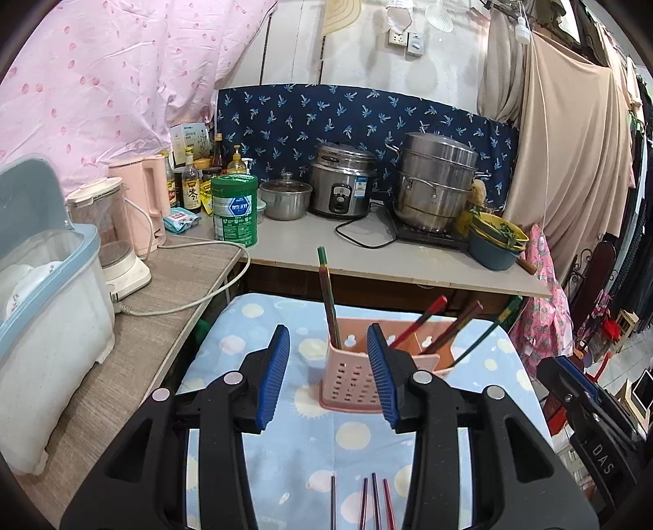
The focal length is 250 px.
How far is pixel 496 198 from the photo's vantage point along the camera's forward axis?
953mm

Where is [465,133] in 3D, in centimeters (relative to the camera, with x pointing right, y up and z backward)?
(64.6, 61.5, -92.8)

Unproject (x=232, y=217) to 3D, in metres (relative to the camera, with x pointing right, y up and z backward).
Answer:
(-0.241, 0.121, -0.599)

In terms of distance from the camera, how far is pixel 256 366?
8.5 cm

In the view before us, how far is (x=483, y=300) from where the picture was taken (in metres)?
0.80

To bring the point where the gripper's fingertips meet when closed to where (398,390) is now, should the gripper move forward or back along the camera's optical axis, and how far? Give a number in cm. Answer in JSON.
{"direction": "back", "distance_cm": 5.9}

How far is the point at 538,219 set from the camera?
0.92m

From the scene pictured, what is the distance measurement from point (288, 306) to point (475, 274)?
583 mm

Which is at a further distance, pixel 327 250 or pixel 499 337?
pixel 327 250

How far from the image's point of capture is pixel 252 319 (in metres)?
0.50

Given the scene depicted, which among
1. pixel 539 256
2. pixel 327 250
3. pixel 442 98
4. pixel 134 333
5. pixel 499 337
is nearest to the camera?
pixel 134 333

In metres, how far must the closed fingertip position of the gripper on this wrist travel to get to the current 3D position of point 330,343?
0.16

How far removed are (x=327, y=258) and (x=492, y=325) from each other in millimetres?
480

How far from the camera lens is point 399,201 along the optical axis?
32.96 inches

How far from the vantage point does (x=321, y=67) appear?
0.91 m

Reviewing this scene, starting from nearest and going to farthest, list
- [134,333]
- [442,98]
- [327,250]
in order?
[134,333] < [327,250] < [442,98]

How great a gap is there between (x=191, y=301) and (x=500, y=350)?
2.219 feet

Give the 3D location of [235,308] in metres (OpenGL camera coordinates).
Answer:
(-0.202, -0.097, -0.519)

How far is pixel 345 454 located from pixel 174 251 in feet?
1.94

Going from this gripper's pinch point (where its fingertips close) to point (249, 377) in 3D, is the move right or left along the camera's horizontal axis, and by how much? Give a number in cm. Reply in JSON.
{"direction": "left", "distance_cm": 2.7}

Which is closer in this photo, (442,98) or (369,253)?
(369,253)

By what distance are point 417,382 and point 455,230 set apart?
3.061 feet

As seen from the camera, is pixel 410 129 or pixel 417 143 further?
pixel 410 129

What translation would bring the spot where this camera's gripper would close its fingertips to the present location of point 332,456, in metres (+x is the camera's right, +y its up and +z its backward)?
(0.007, -0.232, -0.144)

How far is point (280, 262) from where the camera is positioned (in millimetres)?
635

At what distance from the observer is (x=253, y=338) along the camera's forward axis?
1.478ft

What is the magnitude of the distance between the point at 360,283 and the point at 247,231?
36.2 cm
